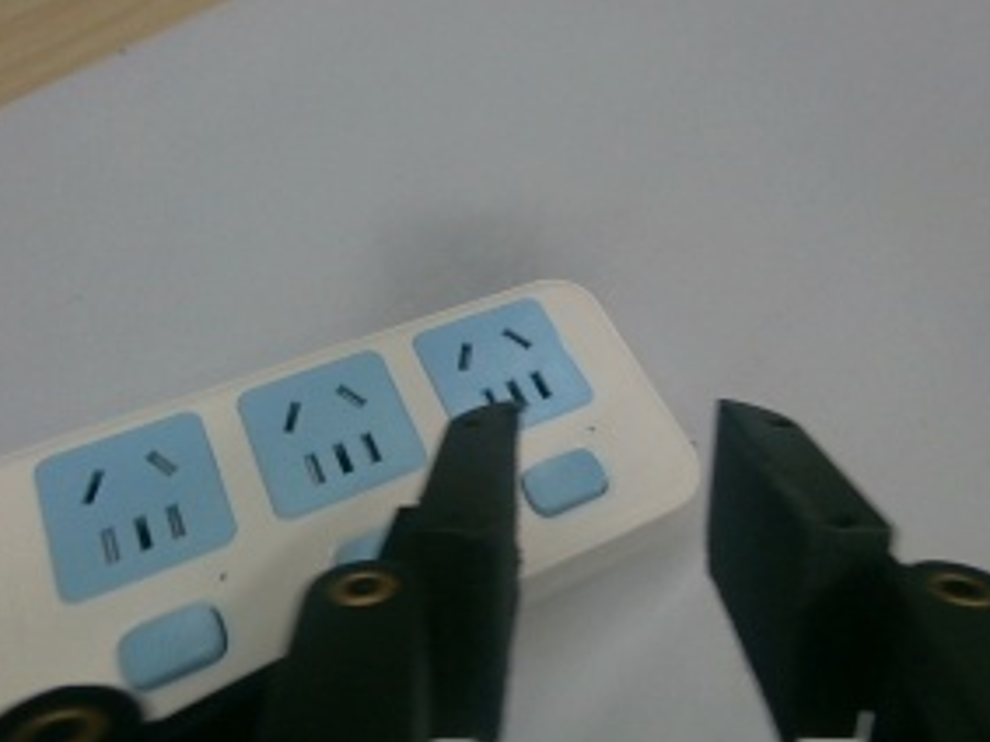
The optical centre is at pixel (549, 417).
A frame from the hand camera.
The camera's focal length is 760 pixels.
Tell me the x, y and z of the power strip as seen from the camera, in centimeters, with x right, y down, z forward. (-8.8, 2.9, 14.9)
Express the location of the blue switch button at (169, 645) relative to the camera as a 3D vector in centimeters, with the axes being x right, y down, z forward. (-7.2, 4.3, 14.3)
